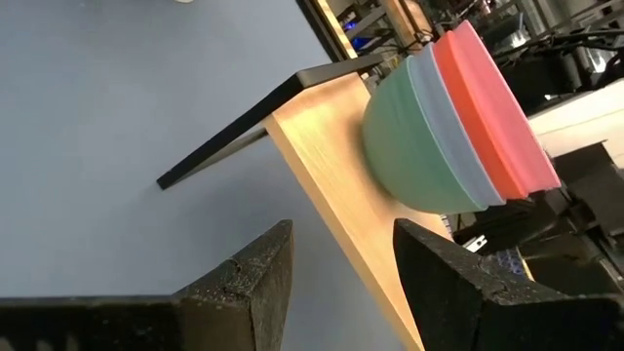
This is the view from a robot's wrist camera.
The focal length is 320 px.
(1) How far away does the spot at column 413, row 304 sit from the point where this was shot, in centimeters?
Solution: Roughly 9 cm from the viewpoint.
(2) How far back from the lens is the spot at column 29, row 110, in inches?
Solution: That's 10 in.
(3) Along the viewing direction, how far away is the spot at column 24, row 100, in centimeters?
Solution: 24 cm or so.
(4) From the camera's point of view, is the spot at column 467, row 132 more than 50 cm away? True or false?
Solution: false
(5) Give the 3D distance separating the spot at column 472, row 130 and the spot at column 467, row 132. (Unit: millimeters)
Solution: ~3 mm
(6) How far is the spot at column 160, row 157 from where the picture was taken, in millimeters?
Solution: Around 315 mm.
